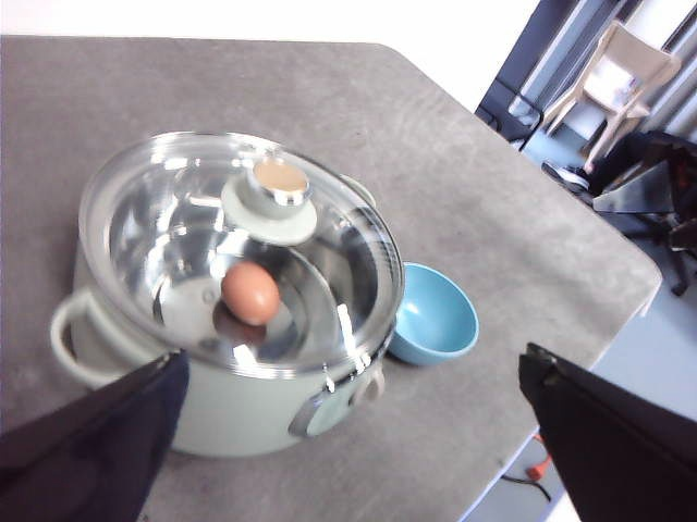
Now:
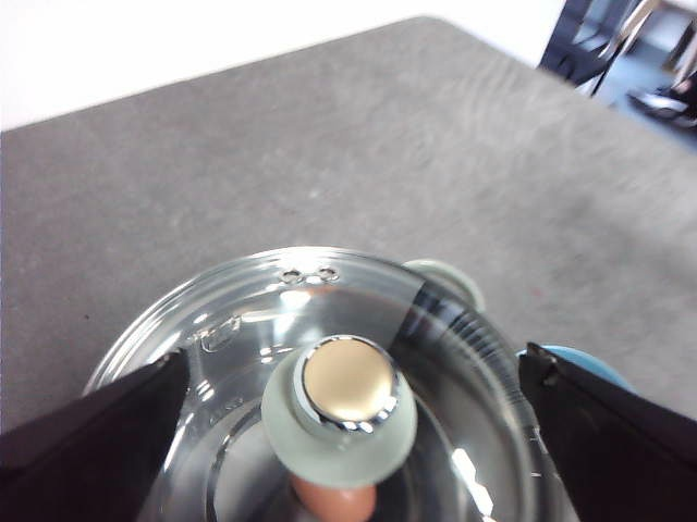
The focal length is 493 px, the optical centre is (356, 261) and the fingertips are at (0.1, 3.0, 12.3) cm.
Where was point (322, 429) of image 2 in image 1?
[260, 198]
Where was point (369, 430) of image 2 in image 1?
[285, 204]
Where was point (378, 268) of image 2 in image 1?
[309, 162]
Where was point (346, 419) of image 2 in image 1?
[276, 192]
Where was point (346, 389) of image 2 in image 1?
[278, 183]
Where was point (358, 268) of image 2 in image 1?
[295, 158]
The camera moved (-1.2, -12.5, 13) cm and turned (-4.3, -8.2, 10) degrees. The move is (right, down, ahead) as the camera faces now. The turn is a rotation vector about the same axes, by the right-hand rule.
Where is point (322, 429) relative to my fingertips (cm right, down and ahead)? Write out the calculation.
In image 1: (260, 198)
Lens distortion: small
Corrected for the turn = (260, 198) rotated by (4.3, 8.2, -10) degrees = (318, 173)
Shift in y = 173 − 429 = -256 px
Pixels from centre = 173 − 261 = -88 px
Depth = (focal length × move down − pixels from centre × move ahead) ÷ shift = (493 × (-12.5) − (-88) × 13) ÷ (-256) = (-6162.5 − (-1144)) ÷ (-256) = -5018.5 ÷ (-256) = 19.6 cm
Right of the camera = (x − centre x) × depth ÷ focal length = (322 − 356) × 19.6 ÷ 493 = -1.4 cm
Down from the camera = (y − centre y) × depth ÷ focal length = (429 − 261) × 19.6 ÷ 493 = 6.7 cm
Offset = (right, down, depth) − fingertips = (-1.4, 6.7, 19.6) − (0.1, 3.0, 12.3) = (-1.5, 3.7, 7.3) cm
Would the fingertips close on that exact spot? no
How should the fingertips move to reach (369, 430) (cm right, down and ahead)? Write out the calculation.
In image 1: (285, 204)
Lens distortion: small
Corrected for the turn = (285, 204) rotated by (4.3, 8.2, -10) degrees = (343, 174)
Shift in y = 174 − 430 = -256 px
Pixels from centre = 174 − 261 = -87 px
Depth = (focal length × move down − pixels from centre × move ahead) ÷ shift = (493 × (-12.5) − (-87) × 13) ÷ (-256) = (-6162.5 − (-1131)) ÷ (-256) = -5031.5 ÷ (-256) = 19.7 cm
Right of the camera = (x − centre x) × depth ÷ focal length = (369 − 356) × 19.7 ÷ 493 = 0.5 cm
Down from the camera = (y − centre y) × depth ÷ focal length = (430 − 261) × 19.7 ÷ 493 = 6.8 cm
Offset = (right, down, depth) − fingertips = (0.5, 6.8, 19.7) − (0.1, 3.0, 12.3) = (0.4, 3.8, 7.4) cm
Would the fingertips close on that exact spot? no
